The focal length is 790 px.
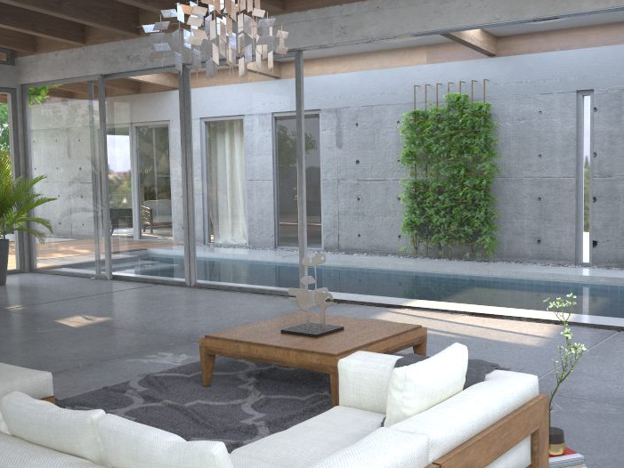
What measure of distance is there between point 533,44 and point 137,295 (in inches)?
261

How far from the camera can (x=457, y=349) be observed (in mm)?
3214

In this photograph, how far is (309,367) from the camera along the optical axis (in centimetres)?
465

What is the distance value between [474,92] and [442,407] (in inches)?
378

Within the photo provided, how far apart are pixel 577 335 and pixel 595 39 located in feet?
19.2

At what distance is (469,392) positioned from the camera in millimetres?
3081

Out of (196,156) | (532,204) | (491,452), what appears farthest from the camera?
(532,204)

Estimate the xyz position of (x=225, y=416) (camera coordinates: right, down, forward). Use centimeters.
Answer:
(-49, 105, 456)

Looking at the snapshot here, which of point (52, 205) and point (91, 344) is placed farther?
point (52, 205)

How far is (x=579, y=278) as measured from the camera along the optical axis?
10.1 m

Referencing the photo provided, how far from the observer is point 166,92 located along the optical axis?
10.0 metres

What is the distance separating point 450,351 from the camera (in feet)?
10.5

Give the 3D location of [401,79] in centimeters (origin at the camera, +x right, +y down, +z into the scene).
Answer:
(144, -249, 1266)

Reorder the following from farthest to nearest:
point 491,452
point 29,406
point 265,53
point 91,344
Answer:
1. point 91,344
2. point 265,53
3. point 491,452
4. point 29,406

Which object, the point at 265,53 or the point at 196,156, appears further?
the point at 196,156

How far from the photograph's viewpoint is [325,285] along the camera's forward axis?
33.7 feet

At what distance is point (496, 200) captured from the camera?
38.3ft

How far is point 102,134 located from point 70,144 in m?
0.71

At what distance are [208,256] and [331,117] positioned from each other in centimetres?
471

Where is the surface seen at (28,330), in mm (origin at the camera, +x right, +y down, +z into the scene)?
(-2576, 882, 7381)

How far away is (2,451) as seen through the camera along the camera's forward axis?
257 centimetres

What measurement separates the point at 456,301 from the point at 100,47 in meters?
5.67

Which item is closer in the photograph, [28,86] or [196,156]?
[196,156]
